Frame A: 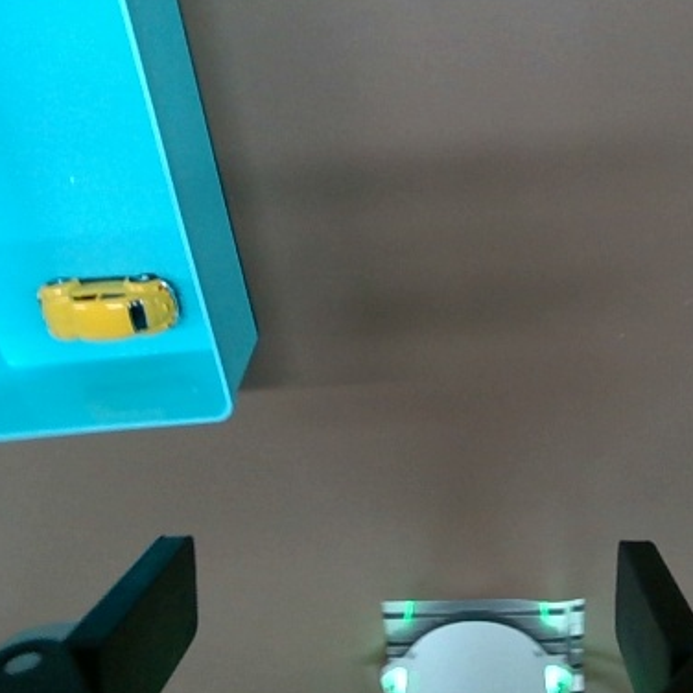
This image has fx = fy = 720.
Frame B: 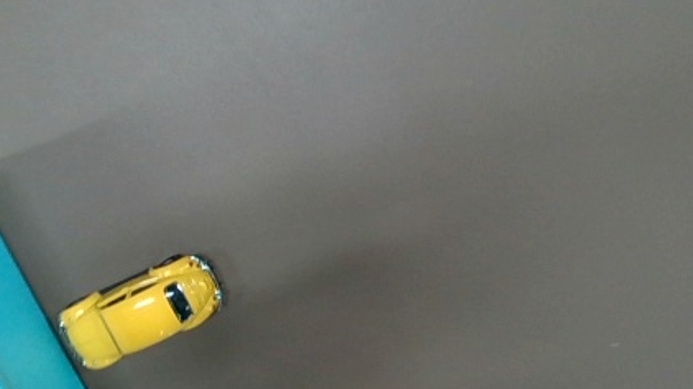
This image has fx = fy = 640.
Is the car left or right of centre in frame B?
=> left
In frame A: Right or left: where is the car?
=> left
